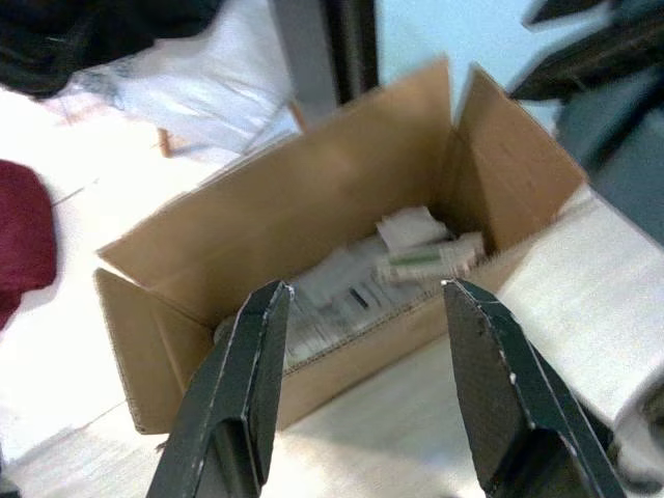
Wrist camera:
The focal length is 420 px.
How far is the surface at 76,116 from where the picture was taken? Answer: ~42.8 inches
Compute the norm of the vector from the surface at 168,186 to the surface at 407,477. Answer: ~29.6 inches
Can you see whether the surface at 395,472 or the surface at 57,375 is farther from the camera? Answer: the surface at 57,375
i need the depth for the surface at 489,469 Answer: ~3.1 inches
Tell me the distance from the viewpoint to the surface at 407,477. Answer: ~25.1 inches
